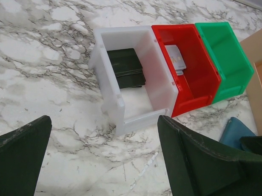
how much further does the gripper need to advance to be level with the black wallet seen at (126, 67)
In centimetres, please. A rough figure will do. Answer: 20 centimetres from the fingertips.
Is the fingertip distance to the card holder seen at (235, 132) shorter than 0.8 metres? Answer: yes
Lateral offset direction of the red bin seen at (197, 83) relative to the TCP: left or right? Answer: Hmm, right.
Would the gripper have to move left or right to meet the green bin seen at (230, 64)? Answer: Right, that's it.
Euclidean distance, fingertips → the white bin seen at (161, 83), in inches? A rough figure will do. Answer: Around 9 inches to the white bin seen at (161, 83).
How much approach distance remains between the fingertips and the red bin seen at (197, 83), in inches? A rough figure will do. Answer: Approximately 8 inches.
